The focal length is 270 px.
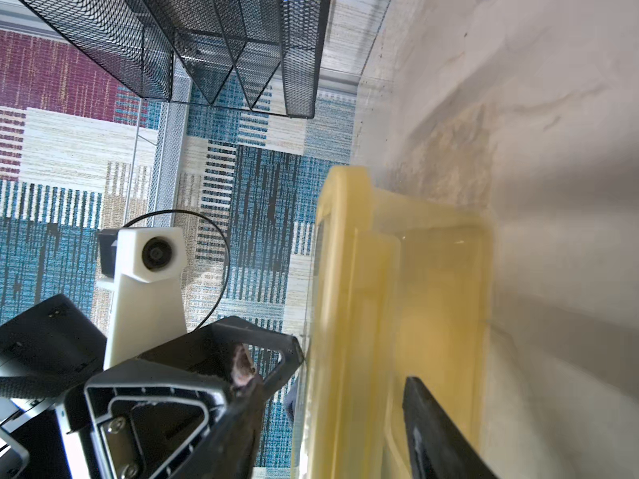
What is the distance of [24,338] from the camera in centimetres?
20.0

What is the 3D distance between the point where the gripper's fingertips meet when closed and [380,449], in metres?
0.03

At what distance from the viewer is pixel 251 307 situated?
0.62m

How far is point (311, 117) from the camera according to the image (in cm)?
50.5

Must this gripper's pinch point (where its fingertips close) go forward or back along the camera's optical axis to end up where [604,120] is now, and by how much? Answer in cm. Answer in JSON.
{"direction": "back", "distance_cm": 2.3}

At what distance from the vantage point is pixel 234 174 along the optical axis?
61.0 cm

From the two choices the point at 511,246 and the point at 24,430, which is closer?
the point at 511,246

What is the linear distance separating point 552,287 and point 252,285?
0.59 metres

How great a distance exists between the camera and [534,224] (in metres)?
0.09

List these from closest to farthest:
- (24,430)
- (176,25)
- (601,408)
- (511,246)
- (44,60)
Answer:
1. (601,408)
2. (511,246)
3. (24,430)
4. (176,25)
5. (44,60)

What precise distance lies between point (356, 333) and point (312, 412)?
3.6 centimetres

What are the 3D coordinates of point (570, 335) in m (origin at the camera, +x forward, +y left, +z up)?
(0.077, -0.076, -0.027)

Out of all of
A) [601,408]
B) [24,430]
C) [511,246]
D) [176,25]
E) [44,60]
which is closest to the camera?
[601,408]

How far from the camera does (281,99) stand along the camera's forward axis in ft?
2.02

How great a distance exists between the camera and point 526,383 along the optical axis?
9.1 centimetres

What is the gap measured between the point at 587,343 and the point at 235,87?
684 millimetres

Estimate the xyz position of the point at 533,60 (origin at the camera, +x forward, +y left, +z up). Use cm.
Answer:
(10.0, -8.4, 6.6)

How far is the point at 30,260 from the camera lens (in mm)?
582

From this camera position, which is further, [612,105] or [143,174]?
[143,174]

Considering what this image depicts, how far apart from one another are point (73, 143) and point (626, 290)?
2.636 ft

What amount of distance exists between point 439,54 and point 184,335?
0.26 metres

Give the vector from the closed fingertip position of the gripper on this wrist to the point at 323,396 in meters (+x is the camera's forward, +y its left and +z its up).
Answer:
(0.001, 0.005, -0.002)

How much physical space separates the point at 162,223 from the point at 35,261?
0.888ft

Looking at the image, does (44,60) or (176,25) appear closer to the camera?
(176,25)

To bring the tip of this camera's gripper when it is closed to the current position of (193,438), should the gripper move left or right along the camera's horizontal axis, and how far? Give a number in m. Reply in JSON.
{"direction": "left", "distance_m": 0.072}

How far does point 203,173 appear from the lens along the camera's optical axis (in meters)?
0.60

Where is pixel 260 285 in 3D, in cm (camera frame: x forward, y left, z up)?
(62.3, 13.2, -9.7)
